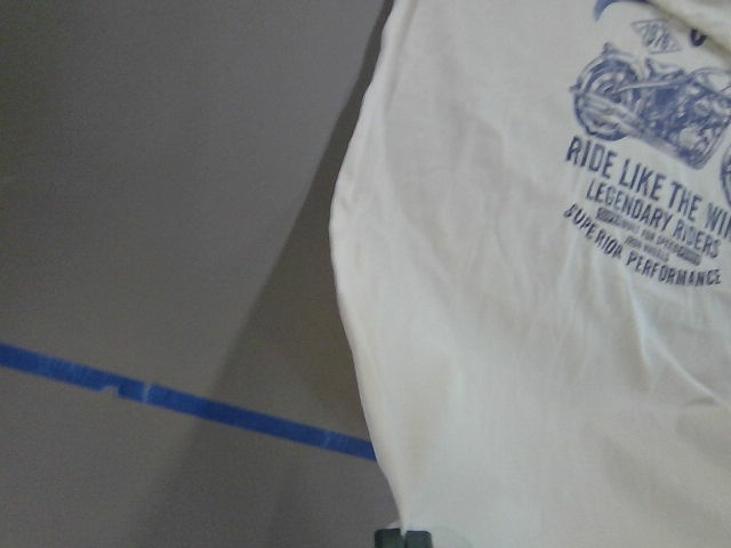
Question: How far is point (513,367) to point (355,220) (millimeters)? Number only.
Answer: 128

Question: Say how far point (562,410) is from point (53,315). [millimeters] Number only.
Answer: 287

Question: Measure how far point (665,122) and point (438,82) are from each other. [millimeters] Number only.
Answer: 158

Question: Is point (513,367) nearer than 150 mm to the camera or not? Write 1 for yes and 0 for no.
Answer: 0

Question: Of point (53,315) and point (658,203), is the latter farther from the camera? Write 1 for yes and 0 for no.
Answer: 1

